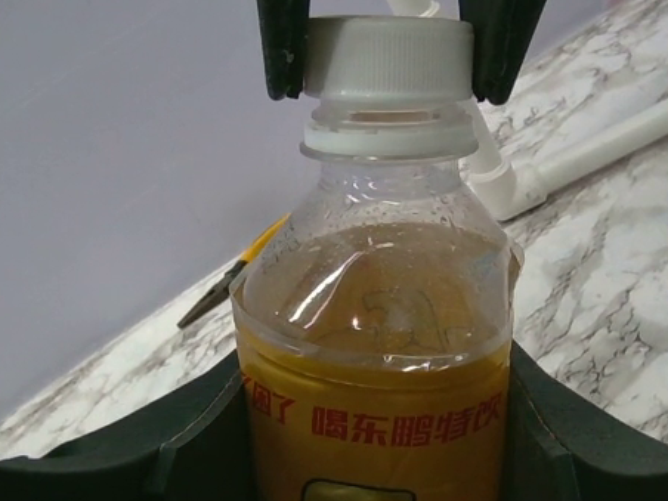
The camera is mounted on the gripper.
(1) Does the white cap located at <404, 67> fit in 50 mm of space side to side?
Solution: yes
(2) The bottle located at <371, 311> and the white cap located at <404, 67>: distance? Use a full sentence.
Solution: Between the bottle located at <371, 311> and the white cap located at <404, 67>, the distance is 39 mm.
